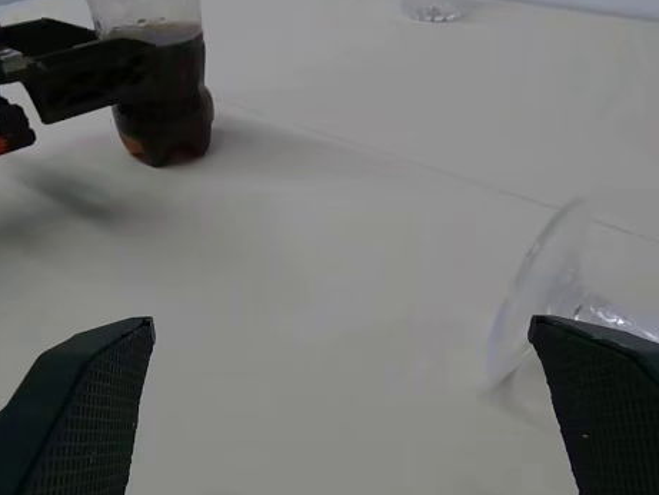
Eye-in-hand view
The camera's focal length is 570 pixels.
The picture puts the spot at pixel (562, 304) at a depth of two hundred forty-seven millimetres.
The picture puts the spot at pixel (120, 348) at a depth of eighty-three millimetres.
The picture puts the spot at pixel (27, 415) at a depth of sixty-two millimetres.
The picture puts the spot at pixel (233, 232) at a depth of two hundred ninety-one millimetres.
The picture puts the spot at pixel (592, 365) at a depth of eighty-six millimetres.
The picture puts the spot at pixel (103, 248) at a depth of two hundred seventy-nine millimetres.
As far as I can tell, the spot at pixel (591, 296) is two hundred fifty-one millimetres from the camera.
As the crow flies, the spot at pixel (592, 365) to the spot at pixel (27, 415) is seventy-eight millimetres.
